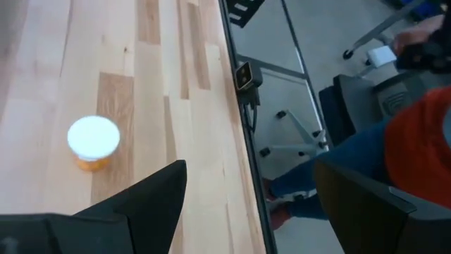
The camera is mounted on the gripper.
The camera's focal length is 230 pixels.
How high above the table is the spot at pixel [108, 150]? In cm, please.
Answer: Approximately 6.2 cm
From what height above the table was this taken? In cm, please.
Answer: Approximately 31.0 cm
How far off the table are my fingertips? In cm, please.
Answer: Approximately 22.3 cm
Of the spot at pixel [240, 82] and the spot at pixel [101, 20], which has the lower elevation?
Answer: The spot at pixel [101, 20]
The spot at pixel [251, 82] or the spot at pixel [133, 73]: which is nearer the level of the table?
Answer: The spot at pixel [133, 73]
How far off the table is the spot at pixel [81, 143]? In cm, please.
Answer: Approximately 6.2 cm
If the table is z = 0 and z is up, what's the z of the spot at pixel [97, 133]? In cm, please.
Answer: Approximately 6.2 cm
